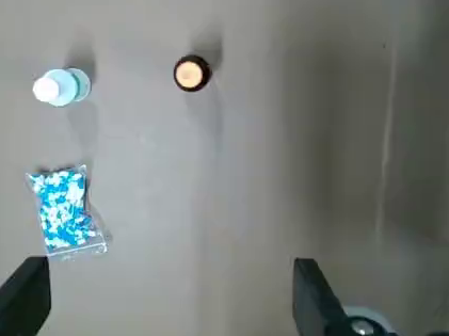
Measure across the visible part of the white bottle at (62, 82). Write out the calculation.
Physical span ~ 4.5 cm
Edges: (62, 69), (62, 106)
Span in pixels = 106 - 69 = 37 px
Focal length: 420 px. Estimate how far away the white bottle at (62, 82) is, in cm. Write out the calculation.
Depth = focal length * physical span / span in pixels = 420 * 4.5 / 37 = 51.1 cm
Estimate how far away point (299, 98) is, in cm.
56.6
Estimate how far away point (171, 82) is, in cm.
57.6
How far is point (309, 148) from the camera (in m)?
0.57
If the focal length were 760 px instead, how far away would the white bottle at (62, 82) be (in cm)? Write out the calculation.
Depth = focal length * physical span / span in pixels = 760 * 4.5 / 37 = 92.4 cm
